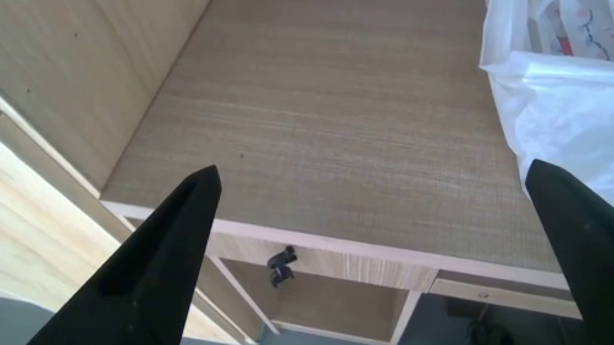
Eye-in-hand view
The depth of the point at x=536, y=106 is 0.297 m.
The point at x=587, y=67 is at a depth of 0.276 m.
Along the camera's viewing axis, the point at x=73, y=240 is 0.477 m out.
